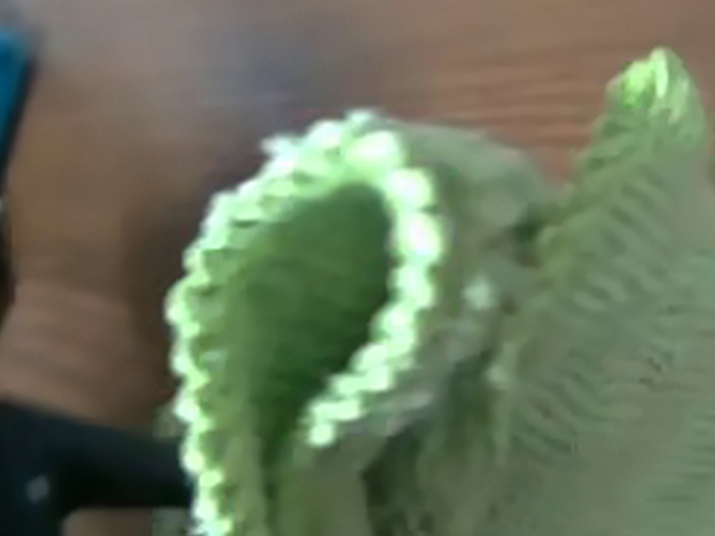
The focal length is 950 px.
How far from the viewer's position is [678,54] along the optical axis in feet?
0.757

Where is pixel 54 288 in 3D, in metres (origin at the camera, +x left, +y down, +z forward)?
(0.113, 0.008, 0.358)

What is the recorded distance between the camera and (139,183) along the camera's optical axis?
34.6cm

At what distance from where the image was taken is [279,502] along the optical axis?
7.6 cm

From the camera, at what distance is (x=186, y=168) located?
13.07 inches

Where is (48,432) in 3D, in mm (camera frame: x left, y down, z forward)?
(73, 39, 226)

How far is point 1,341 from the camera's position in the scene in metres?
0.368

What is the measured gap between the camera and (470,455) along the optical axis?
0.091 m

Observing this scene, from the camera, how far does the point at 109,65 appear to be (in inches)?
14.96

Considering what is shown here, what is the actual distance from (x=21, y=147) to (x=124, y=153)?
7.0 cm

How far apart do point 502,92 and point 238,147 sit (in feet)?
0.322

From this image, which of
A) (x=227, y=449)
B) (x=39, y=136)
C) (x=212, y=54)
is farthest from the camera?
(x=39, y=136)

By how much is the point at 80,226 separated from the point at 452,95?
16.2cm

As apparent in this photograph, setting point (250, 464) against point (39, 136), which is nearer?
point (250, 464)

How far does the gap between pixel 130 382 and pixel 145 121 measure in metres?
0.100

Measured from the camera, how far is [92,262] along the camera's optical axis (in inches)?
13.75

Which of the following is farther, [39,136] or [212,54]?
[39,136]

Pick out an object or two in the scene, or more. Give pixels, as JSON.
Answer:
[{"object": "cloth", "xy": [625, 455]}]
